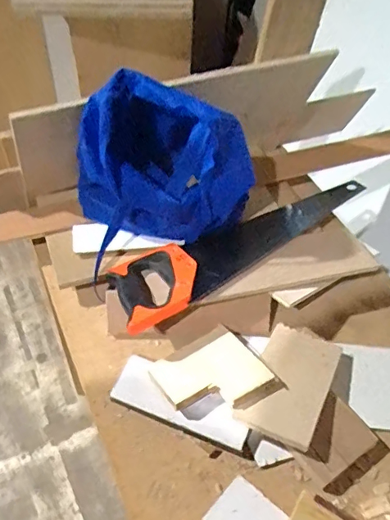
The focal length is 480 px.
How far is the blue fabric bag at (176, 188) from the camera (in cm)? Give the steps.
Edges: (95, 92), (95, 282)
Actual span ≈ 25.6 cm
Span in pixels = 282 - 92 = 190 px
Depth = focal length * actual span / span in pixels = 480 * 25.6 / 190 = 64.7 cm
